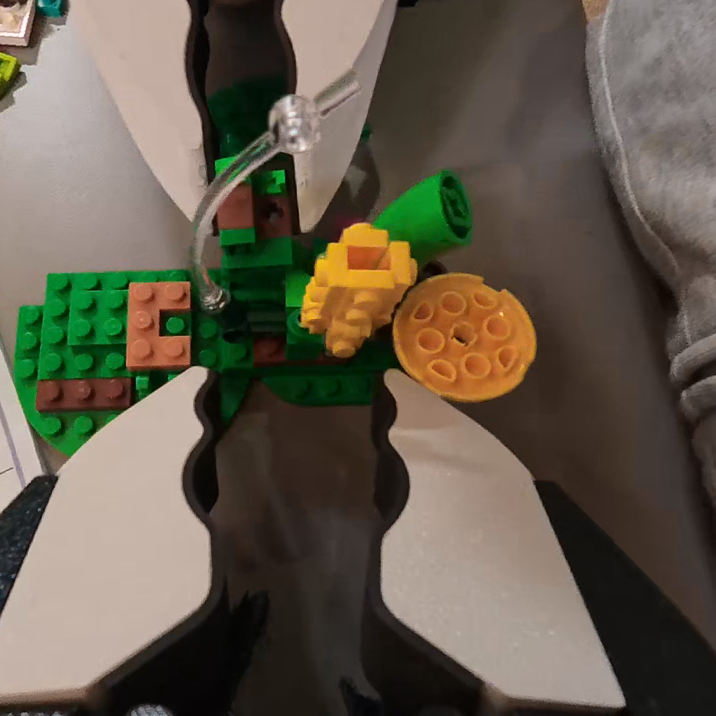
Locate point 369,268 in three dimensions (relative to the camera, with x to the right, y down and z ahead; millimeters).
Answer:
(1, -16, 108)

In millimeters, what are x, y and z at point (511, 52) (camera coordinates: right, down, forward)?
(52, -108, 224)

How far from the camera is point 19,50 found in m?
0.19

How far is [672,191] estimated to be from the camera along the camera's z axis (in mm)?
165

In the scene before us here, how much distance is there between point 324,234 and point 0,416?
0.345ft

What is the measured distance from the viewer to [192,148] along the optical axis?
4.87 inches

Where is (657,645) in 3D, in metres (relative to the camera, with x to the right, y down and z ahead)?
(0.035, 0.035, 0.069)

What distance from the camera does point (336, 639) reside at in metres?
0.13

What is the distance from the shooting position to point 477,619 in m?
0.07

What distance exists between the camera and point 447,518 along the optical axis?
86 mm

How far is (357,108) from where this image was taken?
5.20 inches

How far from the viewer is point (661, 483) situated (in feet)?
0.53

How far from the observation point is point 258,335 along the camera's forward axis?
0.470 feet
